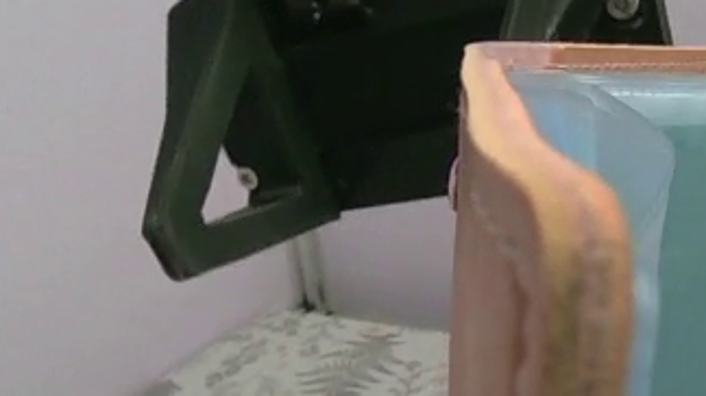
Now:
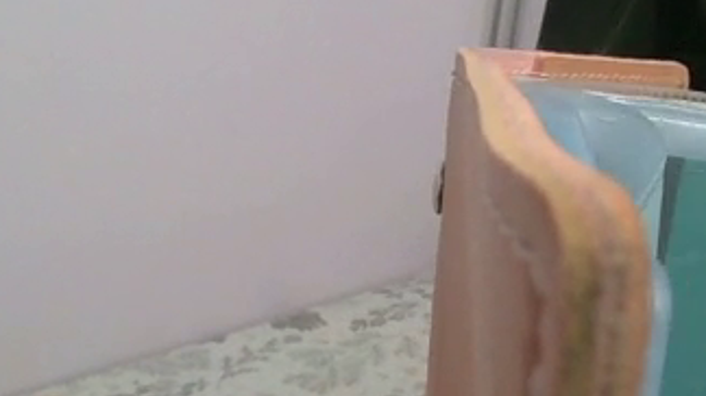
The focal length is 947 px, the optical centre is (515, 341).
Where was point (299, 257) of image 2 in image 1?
[132, 333]
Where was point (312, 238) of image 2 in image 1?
[139, 310]
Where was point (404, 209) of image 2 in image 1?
hidden
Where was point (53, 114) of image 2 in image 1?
out of view
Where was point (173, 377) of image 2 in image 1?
out of view
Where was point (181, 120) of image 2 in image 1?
out of view
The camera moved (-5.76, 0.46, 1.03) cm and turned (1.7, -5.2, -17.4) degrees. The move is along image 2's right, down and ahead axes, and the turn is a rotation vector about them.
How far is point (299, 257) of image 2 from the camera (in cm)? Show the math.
Same point in image 1: (132, 333)
Lens distortion: small
With the camera's turn undone = (132, 333) rotated by (-1.7, 5.2, 17.4) degrees = (243, 263)
Shift in x = 243 − 299 = -56 px
Pixels from centre = 243 − 515 = -272 px
Depth = (focal length × move right − pixels from centre × move ahead) / shift = (947 × (-5.76) − (-272) × 1.03) / (-56) = (-5454.72 − (-280.16)) / (-56) = -5174.56 / (-56) = 92.4 cm
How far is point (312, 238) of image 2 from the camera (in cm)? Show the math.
Same point in image 1: (139, 310)
Lens distortion: small
With the camera's turn undone = (139, 310) rotated by (-1.7, 5.2, 17.4) degrees = (256, 243)
Shift in x = 256 − 312 = -56 px
Pixels from centre = 256 − 515 = -259 px
Depth = (focal length × move right − pixels from centre × move ahead) / shift = (947 × (-5.76) − (-259) × 1.03) / (-56) = (-5454.72 − (-266.77)) / (-56) = -5187.95 / (-56) = 92.6 cm
